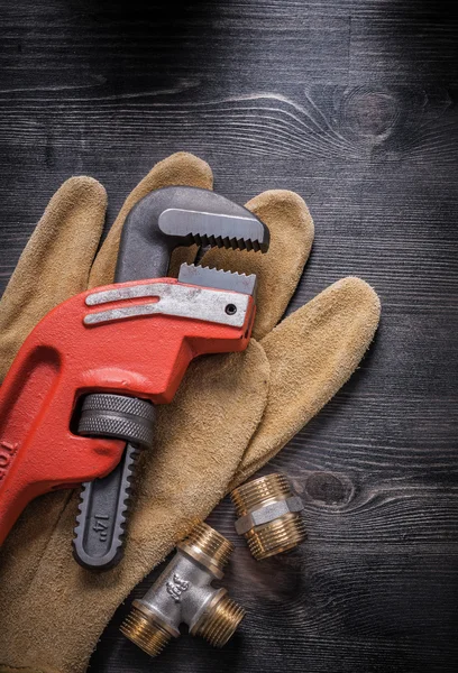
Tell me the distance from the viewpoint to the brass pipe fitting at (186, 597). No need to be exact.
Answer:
46 cm
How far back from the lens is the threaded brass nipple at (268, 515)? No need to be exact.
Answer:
46 cm
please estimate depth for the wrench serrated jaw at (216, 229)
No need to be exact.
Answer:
46 cm
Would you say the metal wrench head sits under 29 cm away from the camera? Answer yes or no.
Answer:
No
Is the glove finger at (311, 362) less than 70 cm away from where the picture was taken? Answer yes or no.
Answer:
Yes
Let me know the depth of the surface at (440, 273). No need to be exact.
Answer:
50 cm
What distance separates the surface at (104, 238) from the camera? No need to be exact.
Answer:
50 cm
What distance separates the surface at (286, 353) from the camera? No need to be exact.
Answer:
48 cm
